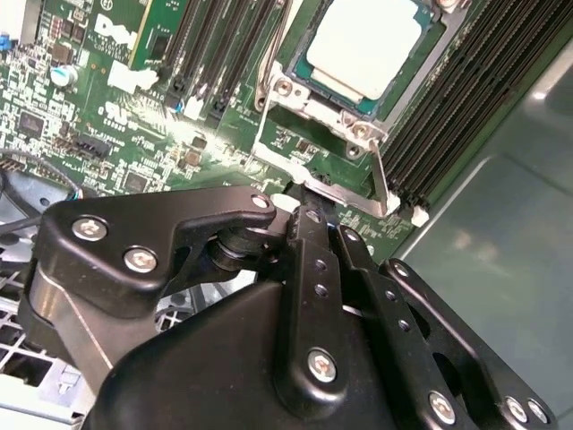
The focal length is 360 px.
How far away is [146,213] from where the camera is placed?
8.3cm

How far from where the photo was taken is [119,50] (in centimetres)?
16.8

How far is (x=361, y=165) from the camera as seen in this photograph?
0.201 m

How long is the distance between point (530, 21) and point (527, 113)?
4.3 centimetres

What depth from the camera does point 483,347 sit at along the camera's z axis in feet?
0.318

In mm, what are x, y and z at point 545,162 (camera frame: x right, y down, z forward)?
(119, -23, 160)

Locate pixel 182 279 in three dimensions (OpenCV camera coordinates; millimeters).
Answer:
(-28, 18, 98)

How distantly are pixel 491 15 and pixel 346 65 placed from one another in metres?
0.072

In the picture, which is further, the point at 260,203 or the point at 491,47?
the point at 491,47

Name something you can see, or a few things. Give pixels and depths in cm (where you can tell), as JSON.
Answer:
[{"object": "cover", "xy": [437, 53], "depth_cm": 17.2}, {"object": "lever", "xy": [351, 193]}]

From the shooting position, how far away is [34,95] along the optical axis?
176 mm

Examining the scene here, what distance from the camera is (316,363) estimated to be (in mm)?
62

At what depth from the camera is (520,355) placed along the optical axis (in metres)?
0.135

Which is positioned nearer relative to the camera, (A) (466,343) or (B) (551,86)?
(A) (466,343)

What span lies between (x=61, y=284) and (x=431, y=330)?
0.093 meters

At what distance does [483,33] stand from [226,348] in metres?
0.185

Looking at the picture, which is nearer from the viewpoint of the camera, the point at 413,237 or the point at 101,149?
the point at 101,149

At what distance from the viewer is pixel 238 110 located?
0.603 feet
